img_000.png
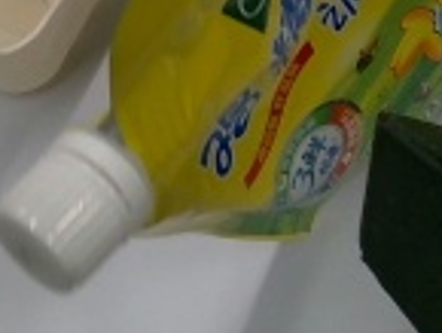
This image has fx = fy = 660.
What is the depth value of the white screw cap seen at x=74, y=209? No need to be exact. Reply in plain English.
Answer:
Depth: 10 cm.
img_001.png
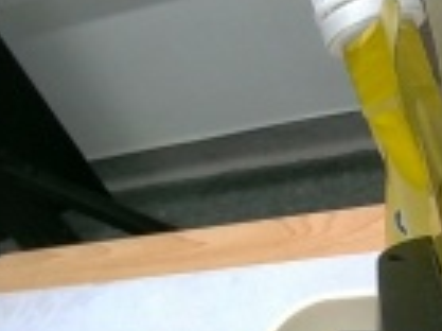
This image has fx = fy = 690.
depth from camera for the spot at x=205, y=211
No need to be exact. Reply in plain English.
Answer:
I'd estimate 165 cm.
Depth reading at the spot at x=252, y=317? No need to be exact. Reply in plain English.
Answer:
About 39 cm from the camera.
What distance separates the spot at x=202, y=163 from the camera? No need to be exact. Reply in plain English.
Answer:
Approximately 174 cm.
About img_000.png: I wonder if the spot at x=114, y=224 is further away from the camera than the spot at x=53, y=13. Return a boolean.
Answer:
False
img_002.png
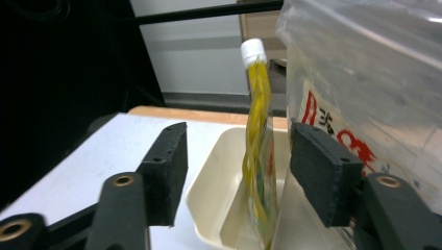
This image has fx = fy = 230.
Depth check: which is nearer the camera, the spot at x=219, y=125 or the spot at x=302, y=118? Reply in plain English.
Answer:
That would be the spot at x=302, y=118.
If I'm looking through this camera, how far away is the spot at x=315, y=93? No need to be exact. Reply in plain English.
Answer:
Its depth is about 16 cm.
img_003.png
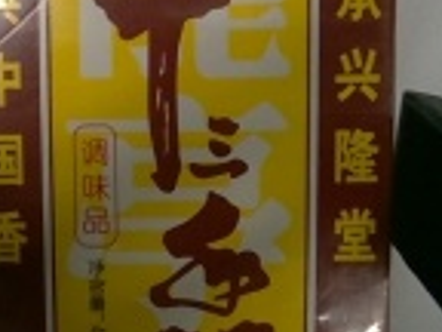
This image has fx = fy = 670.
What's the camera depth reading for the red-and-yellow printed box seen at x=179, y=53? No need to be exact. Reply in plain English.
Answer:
It's roughly 9 cm from the lens.
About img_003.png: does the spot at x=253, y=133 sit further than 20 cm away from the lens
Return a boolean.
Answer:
False
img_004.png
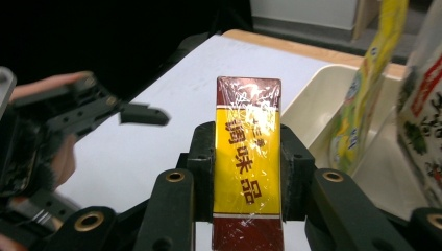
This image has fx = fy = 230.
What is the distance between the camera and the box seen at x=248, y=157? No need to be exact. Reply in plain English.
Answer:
I'd say 9 cm.
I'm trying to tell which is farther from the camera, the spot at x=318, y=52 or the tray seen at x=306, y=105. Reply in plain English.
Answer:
I'd go with the spot at x=318, y=52.
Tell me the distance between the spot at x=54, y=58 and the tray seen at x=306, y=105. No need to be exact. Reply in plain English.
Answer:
Looks like 134 cm.
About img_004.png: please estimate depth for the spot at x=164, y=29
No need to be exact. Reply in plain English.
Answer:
Approximately 154 cm.
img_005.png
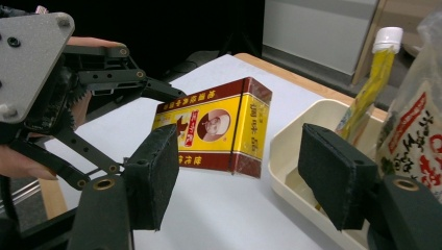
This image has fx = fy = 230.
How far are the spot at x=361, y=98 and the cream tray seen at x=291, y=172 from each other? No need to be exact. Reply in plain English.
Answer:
Best guess: 13 cm.
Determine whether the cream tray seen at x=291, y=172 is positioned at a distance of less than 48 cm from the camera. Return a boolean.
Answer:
True
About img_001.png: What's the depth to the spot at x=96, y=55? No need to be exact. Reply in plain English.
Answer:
The depth is 163 cm.
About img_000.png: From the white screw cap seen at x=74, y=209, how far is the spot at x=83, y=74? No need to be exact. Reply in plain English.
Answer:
Roughly 22 cm in a straight line.
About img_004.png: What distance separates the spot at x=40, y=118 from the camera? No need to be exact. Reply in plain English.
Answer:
Approximately 16 cm.
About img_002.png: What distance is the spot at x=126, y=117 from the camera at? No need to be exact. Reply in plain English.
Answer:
Somewhere near 57 cm.
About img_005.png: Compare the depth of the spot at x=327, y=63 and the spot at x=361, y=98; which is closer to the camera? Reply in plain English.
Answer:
Should be the spot at x=361, y=98.
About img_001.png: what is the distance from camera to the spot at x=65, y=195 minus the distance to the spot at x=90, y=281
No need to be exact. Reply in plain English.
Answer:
101 cm more distance.
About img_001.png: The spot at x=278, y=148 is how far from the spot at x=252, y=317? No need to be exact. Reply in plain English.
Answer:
Close to 127 cm.
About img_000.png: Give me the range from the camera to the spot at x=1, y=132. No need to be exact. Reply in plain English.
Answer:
Its depth is about 30 cm.
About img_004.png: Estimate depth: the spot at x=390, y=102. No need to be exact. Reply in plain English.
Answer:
I'd say 27 cm.
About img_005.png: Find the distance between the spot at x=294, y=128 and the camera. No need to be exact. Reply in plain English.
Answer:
It's roughly 32 cm from the lens.
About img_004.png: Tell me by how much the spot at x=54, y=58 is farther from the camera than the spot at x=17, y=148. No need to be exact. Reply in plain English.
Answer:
The gap is 102 cm.
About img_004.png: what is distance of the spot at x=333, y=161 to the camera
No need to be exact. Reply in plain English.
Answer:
Around 27 cm.
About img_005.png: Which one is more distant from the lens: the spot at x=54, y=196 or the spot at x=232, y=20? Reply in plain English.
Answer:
The spot at x=232, y=20 is the farther one.
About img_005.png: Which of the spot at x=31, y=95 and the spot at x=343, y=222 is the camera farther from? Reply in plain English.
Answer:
My answer is the spot at x=31, y=95.
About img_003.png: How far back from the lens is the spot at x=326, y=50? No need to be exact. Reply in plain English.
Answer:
9 cm or so.
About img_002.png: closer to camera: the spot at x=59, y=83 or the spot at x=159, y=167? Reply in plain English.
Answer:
The spot at x=159, y=167, it seems.
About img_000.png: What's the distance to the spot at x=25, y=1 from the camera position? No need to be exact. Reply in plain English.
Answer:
Maybe 28 cm.
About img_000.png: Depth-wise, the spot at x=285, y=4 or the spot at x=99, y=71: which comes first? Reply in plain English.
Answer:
The spot at x=285, y=4, by the look of it.
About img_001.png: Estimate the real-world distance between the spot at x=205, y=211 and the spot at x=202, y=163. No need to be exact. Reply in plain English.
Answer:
It comes to 15 cm.
